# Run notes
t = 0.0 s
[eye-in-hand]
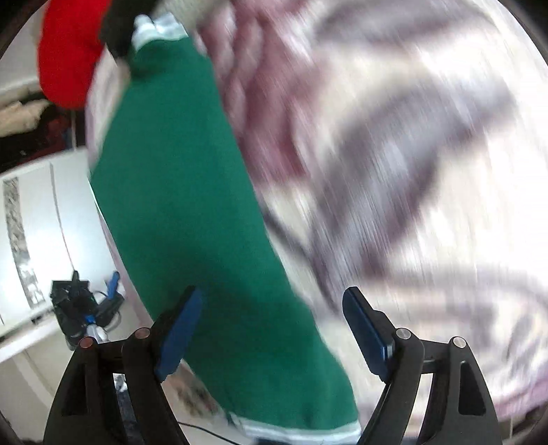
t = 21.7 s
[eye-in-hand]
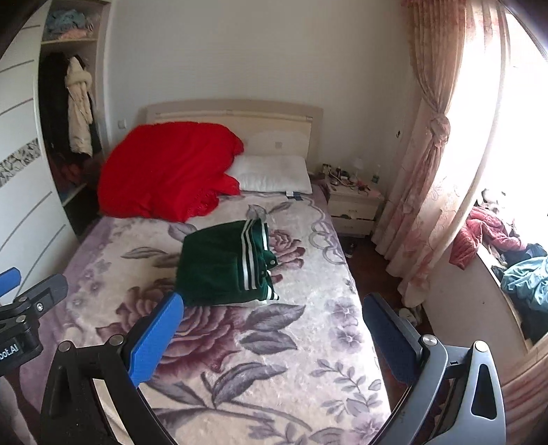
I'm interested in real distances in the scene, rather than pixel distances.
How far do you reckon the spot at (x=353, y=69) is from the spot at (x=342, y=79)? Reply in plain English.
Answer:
Around 14 centimetres.
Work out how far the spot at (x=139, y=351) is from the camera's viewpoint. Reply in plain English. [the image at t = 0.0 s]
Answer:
About 6 centimetres.
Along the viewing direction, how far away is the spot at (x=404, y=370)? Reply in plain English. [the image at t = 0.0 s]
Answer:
The depth is 5 centimetres.
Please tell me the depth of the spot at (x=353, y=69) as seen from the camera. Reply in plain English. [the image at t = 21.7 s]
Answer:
Approximately 123 centimetres.
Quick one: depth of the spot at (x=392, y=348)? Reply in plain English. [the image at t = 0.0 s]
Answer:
Maybe 6 centimetres.
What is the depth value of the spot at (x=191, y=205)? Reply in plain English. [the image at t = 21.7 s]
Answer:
Close to 111 centimetres.
